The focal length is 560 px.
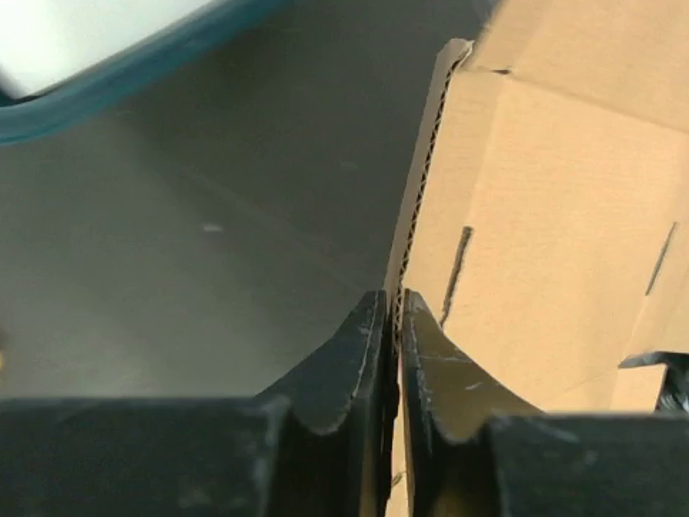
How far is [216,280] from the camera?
38.4 centimetres

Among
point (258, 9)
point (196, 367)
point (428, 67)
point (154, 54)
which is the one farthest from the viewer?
point (428, 67)

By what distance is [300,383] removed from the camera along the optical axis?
0.287ft

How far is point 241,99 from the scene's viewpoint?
386 mm

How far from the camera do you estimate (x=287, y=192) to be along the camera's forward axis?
1.322ft

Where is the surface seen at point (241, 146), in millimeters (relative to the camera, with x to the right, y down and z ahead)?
(-70, -77, 388)

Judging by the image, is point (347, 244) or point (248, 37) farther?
point (347, 244)

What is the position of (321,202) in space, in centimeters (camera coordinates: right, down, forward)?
(-1.6, -4.2, 41.5)

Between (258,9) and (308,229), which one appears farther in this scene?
(308,229)

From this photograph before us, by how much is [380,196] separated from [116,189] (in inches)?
7.42

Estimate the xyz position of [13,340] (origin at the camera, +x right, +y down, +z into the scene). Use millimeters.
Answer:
(-189, 47, 334)

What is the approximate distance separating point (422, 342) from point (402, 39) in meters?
0.388

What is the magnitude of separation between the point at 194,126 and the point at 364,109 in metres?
0.130

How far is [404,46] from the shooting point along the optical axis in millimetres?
441

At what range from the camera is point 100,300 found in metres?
0.353

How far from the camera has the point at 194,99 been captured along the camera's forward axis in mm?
372

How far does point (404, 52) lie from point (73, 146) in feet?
0.830

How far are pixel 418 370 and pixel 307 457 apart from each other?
5.2cm

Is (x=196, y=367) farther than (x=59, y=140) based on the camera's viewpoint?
Yes

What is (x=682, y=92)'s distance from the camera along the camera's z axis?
28.9 cm

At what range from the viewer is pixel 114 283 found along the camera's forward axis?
356 millimetres

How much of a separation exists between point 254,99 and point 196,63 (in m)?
0.044

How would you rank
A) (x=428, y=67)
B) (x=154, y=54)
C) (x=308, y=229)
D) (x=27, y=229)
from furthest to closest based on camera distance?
(x=428, y=67) → (x=308, y=229) → (x=27, y=229) → (x=154, y=54)
